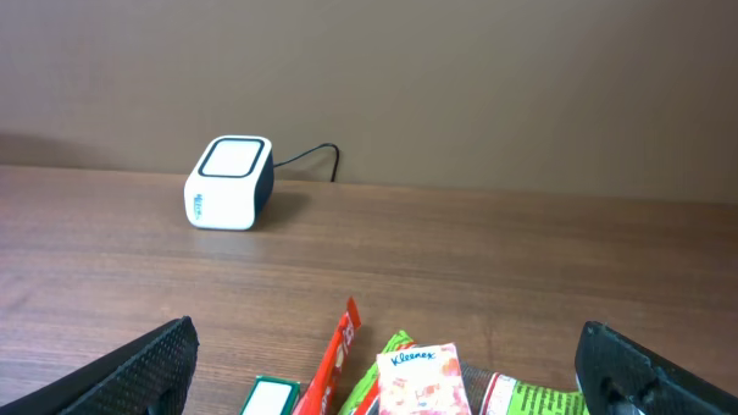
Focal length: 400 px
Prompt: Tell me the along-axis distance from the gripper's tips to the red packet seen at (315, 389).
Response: The axial distance from the jaws to the red packet seen at (315, 389) is 10.6 cm.

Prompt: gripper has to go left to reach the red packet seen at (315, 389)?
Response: Yes

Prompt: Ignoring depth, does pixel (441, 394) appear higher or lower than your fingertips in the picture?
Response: Pixel (441, 394) is lower in the picture.

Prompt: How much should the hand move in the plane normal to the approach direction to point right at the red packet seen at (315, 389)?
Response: The alignment correction needed for the red packet seen at (315, 389) in the gripper frame is 4.6 cm left and 14.8 cm down.

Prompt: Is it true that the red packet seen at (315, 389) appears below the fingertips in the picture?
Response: Yes.

